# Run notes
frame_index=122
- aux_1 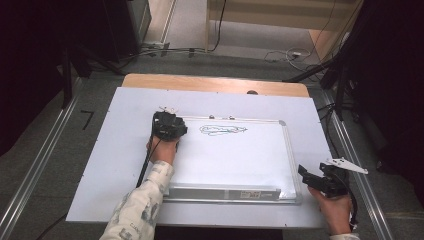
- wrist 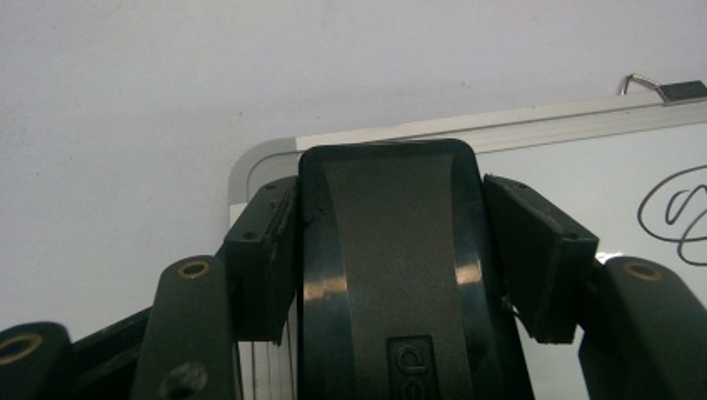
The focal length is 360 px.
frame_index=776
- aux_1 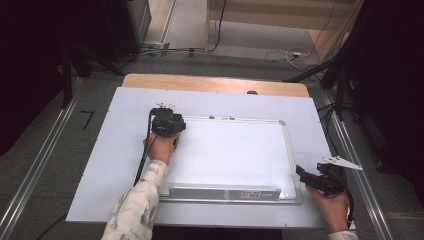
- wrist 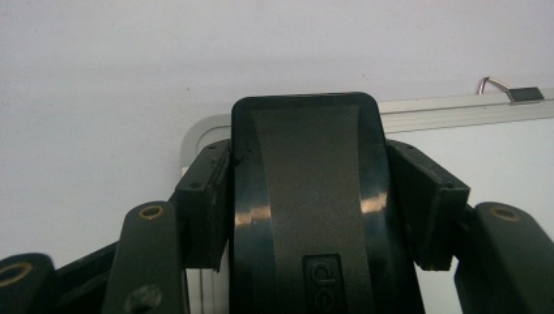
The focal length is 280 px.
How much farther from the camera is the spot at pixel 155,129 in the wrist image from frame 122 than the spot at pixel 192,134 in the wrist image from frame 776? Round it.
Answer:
0.03m
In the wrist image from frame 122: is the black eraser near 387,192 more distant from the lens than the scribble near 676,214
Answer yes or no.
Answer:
no
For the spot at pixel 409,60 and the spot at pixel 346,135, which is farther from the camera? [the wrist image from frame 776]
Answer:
the spot at pixel 409,60
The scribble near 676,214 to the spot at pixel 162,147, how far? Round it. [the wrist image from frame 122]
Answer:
0.20m
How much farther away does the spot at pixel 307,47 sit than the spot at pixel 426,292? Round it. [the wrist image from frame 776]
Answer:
0.06m
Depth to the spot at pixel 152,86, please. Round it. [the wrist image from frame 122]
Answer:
0.17m
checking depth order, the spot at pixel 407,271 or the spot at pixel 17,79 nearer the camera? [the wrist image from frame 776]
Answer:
the spot at pixel 407,271
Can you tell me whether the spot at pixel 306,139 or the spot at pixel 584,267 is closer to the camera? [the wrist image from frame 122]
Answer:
the spot at pixel 584,267
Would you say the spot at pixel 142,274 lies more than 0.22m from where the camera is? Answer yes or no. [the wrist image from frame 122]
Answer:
no
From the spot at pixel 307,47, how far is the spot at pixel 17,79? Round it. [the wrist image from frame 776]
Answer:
0.16m
